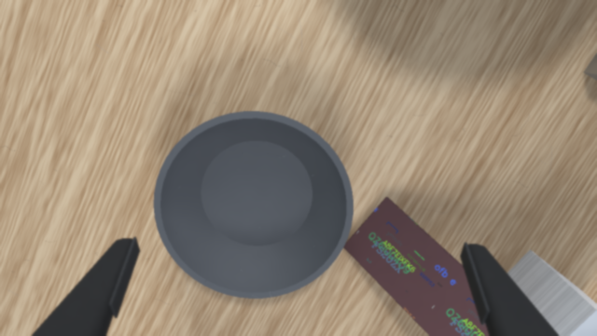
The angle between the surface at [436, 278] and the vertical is 54°.
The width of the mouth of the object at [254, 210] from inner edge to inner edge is 109 millimeters.
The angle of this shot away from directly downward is 16°.
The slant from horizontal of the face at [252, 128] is 54°.
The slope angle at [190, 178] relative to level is 52°.
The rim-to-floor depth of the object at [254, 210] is 27 millimeters.
